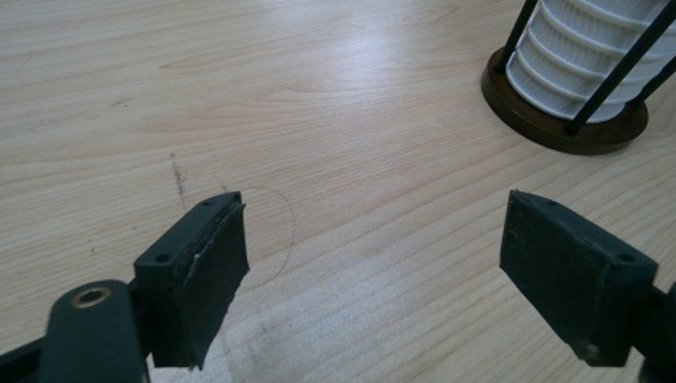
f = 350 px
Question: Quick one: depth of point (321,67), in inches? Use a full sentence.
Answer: Point (321,67) is at a depth of 9 inches.

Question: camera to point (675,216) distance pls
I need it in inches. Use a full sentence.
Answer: The distance between the lens and point (675,216) is 8 inches.

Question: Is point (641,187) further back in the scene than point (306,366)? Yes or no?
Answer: Yes

